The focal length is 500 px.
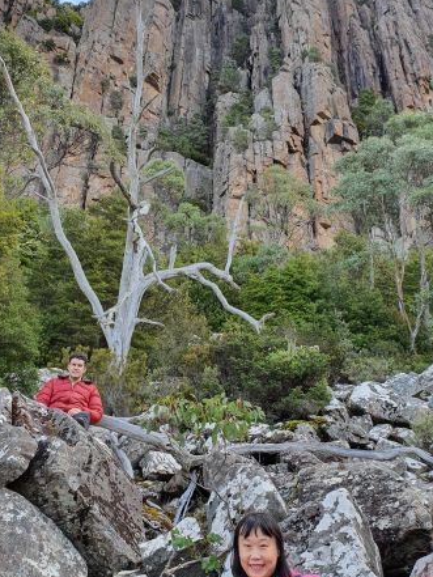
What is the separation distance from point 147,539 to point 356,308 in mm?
17076

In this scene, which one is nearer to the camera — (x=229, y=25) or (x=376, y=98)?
(x=376, y=98)

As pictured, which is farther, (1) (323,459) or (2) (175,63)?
(2) (175,63)

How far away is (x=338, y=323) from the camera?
18.1m

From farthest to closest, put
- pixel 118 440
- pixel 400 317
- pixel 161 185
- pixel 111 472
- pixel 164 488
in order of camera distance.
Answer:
pixel 161 185
pixel 400 317
pixel 118 440
pixel 164 488
pixel 111 472

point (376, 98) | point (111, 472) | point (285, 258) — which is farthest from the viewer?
point (376, 98)

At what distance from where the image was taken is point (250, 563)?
6.69 ft

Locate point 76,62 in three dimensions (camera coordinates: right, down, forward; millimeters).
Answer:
(-14130, -22761, 50667)

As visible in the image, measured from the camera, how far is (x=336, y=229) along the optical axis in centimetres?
4055

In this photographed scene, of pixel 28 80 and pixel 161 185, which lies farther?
pixel 161 185

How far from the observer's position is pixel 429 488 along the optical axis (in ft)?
11.6

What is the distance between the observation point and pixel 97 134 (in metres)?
21.3

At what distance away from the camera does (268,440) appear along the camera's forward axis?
6308 mm

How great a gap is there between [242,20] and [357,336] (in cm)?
6001

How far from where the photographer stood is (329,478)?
3.56m

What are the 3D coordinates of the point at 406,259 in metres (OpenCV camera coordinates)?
(8.85, -1.33, 23.57)

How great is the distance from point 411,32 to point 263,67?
1822cm

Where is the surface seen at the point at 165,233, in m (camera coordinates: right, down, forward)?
(-3.52, -3.75, 34.31)

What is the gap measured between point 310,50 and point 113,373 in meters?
51.8

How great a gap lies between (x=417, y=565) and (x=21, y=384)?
8534 mm

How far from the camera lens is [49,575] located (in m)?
2.81

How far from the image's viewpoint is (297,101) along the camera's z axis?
48734 millimetres

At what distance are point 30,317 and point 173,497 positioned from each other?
733 centimetres
